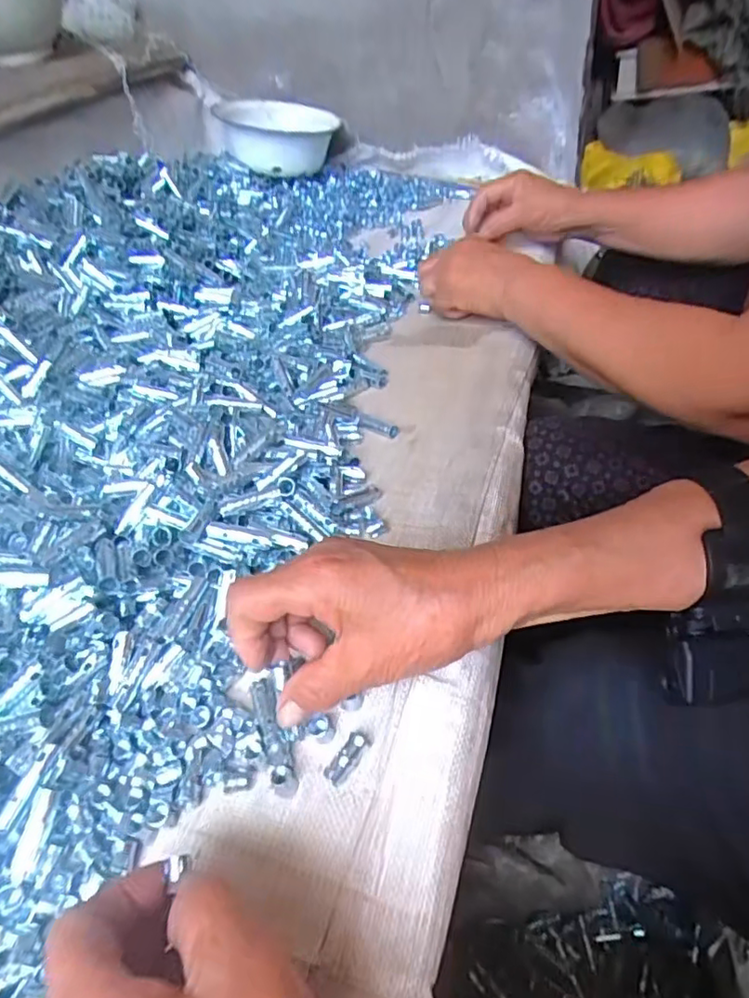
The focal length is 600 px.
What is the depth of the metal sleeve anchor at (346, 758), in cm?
28.8
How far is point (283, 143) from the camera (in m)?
0.826
